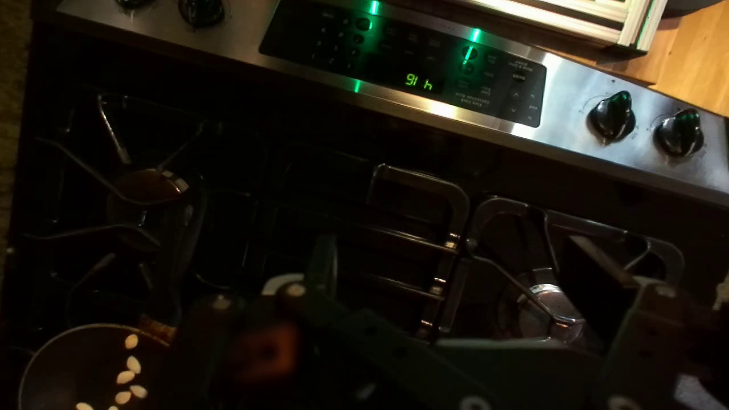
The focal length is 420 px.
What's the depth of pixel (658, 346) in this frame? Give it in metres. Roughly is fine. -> around 0.09 m
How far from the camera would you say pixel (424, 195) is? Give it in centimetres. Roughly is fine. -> around 44 cm
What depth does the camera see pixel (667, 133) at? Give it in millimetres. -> around 459 mm
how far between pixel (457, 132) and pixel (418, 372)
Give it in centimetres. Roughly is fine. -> around 39 cm
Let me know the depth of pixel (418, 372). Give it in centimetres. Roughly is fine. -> around 8 cm
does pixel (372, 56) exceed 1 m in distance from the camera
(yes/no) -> no
